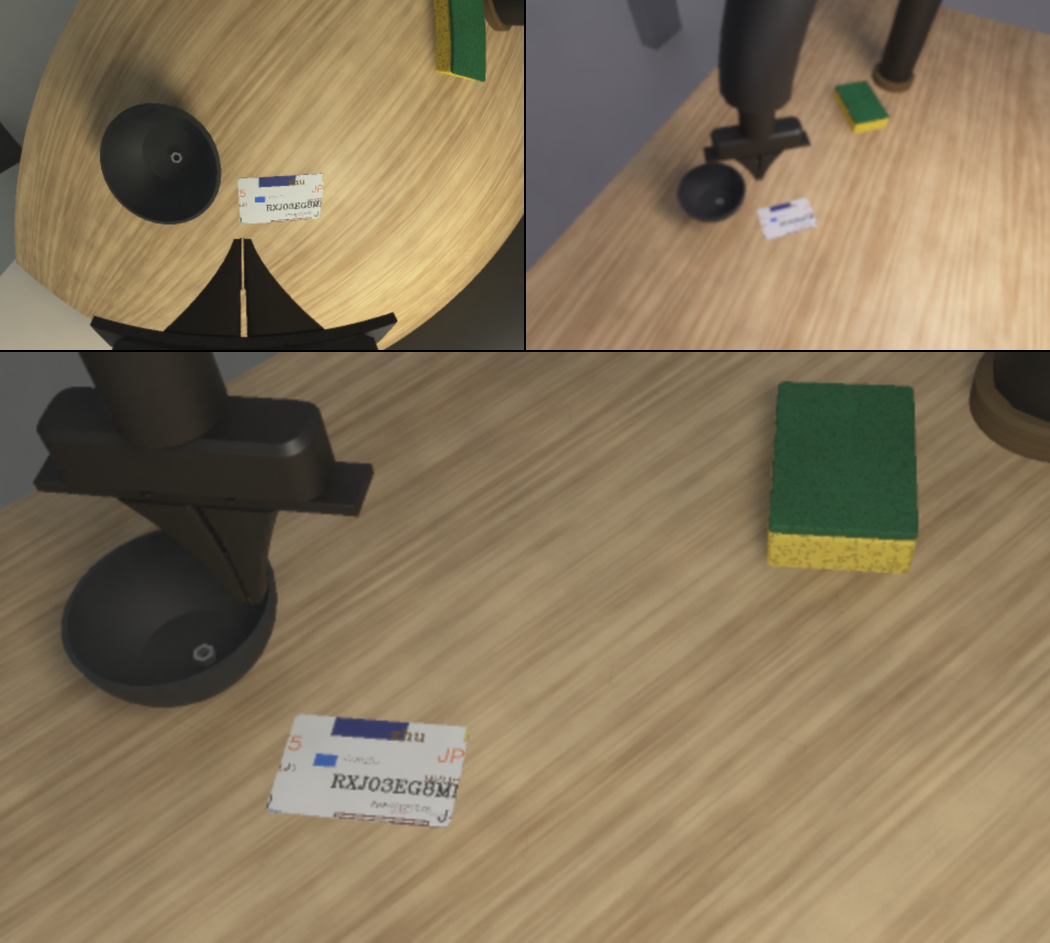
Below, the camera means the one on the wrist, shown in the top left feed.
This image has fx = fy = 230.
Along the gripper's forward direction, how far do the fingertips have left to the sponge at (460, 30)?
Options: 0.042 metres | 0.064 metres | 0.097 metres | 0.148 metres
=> 0.064 metres
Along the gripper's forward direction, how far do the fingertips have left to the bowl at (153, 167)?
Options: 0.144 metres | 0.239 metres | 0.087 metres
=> 0.087 metres
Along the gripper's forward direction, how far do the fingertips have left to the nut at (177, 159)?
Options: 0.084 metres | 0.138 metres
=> 0.084 metres
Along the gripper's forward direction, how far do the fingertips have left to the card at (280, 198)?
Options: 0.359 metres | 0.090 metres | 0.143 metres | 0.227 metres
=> 0.090 metres
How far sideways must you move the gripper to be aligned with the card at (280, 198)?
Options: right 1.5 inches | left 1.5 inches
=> right 1.5 inches
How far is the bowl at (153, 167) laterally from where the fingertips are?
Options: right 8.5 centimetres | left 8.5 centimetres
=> left 8.5 centimetres
